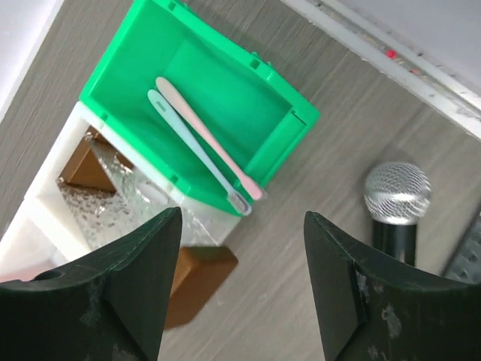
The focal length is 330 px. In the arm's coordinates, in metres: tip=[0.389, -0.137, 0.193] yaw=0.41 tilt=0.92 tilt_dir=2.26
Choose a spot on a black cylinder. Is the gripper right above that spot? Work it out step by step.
Black cylinder: at (394, 237)
Going straight down, the gripper lands at: (305, 197)
Error right in the image ~ 0.077 m
Error up in the image ~ -0.029 m
Image right, in the arm's axes = (cos(yaw), sin(yaw)) = (cos(0.41), sin(0.41)) = (0.917, 0.399)
Image up, in the arm's axes = (-sin(yaw), cos(yaw)) = (-0.399, 0.917)
Move = error right * image right + error up * image up = 0.077 * (0.917, 0.399) + (-0.029) * (-0.399, 0.917) = (0.082, 0.004) m
Goal = tip + move = (0.389, -0.137) + (0.082, 0.004) = (0.471, -0.133) m
Distance to move = sqrt(0.082**2 + 0.004**2) = 0.082 m
Lined up (within 0.02 m)? 0.082 >= 0.02, so no
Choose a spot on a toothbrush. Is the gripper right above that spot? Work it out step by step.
Toothbrush: at (161, 105)
Going straight down, the gripper lands at: (305, 197)
Error right in the image ~ -0.145 m
Error up in the image ~ 0.093 m
Image right, in the arm's axes = (cos(yaw), sin(yaw)) = (cos(0.41), sin(0.41)) = (0.917, 0.399)
Image up, in the arm's axes = (-sin(yaw), cos(yaw)) = (-0.399, 0.917)
Move = error right * image right + error up * image up = -0.145 * (0.917, 0.399) + 0.093 * (-0.399, 0.917) = (-0.170, 0.027) m
Goal = tip + move = (0.389, -0.137) + (-0.170, 0.027) = (0.219, -0.110) m
Distance to move = sqrt((-0.170)**2 + 0.027**2) = 0.172 m
Lined up (within 0.02 m)? 0.172 >= 0.02, so no
